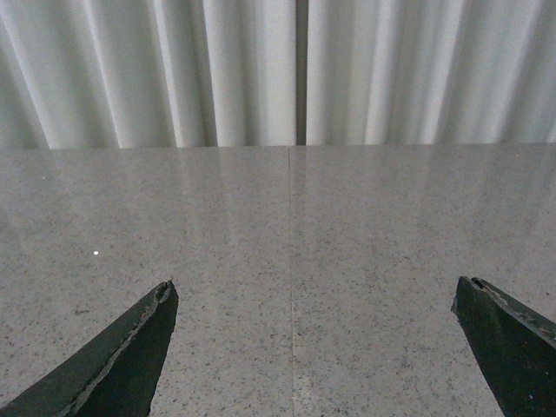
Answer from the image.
delta depth the point at (446, 202) vs the point at (515, 333)? (in millimeters) Answer in a sentence.
Along the optical axis, the point at (446, 202) is offset behind the point at (515, 333) by 391 millimetres.
What's the range from the camera to the point at (48, 346)? (in millimeters) Answer in a sentence.
Looking through the camera, the point at (48, 346) is about 274 millimetres away.
Which is further into the scene, the point at (283, 268) or the point at (85, 111)? Answer in a sentence.
When the point at (283, 268) and the point at (85, 111) are compared by camera distance, the farther is the point at (85, 111).
Let me know the depth of the point at (435, 94). (in millimeters) Answer in a sentence.
From the viewpoint of this photo, the point at (435, 94) is 638 millimetres away.
Guess how far the point at (88, 266) is from the lens. (in millimeters) Answer in a sentence.
Relative to the camera, the point at (88, 266) sits at a depth of 360 millimetres.
